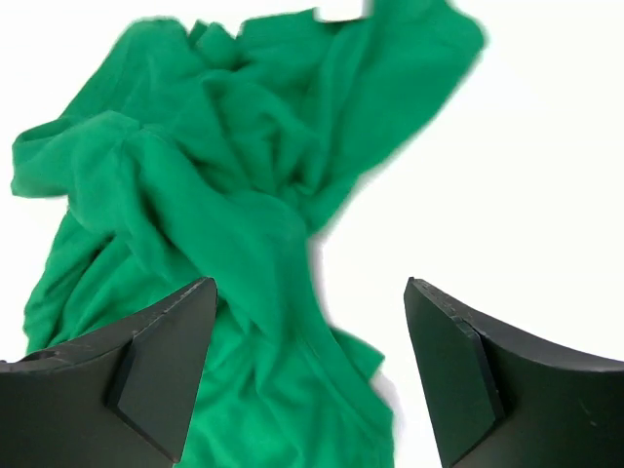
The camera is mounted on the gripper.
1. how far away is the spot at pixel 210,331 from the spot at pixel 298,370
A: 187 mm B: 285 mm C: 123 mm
C
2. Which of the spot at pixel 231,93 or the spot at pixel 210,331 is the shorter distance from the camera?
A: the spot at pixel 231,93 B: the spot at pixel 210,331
B
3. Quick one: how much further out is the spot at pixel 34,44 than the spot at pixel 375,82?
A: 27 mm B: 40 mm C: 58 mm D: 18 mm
B
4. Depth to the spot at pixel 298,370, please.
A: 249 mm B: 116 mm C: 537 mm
A
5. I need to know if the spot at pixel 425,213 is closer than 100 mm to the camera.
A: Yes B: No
B
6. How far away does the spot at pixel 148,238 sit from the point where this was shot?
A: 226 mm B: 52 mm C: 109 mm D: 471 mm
A
